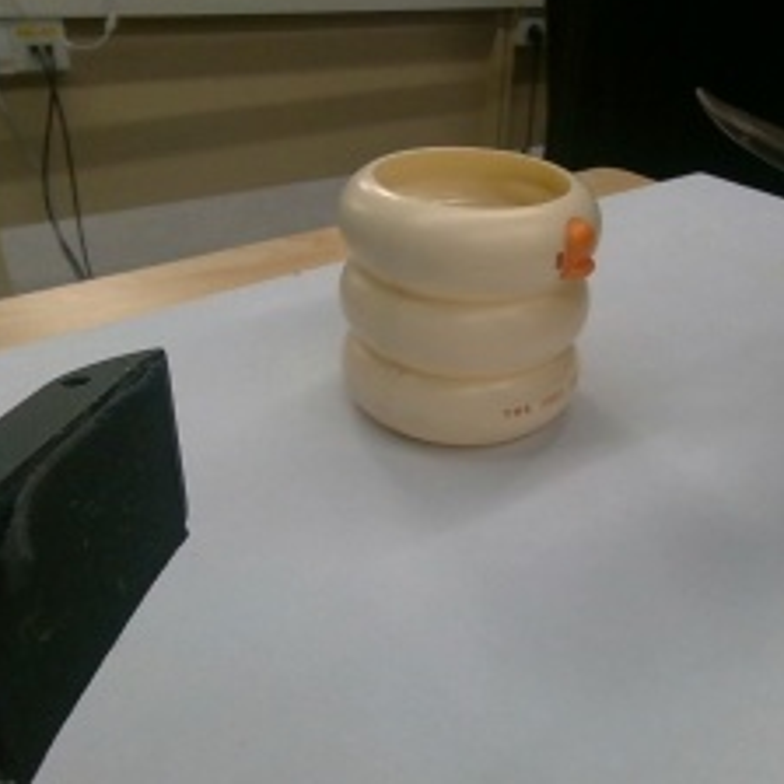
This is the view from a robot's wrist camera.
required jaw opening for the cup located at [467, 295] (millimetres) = 96
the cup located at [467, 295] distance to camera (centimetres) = 27.1
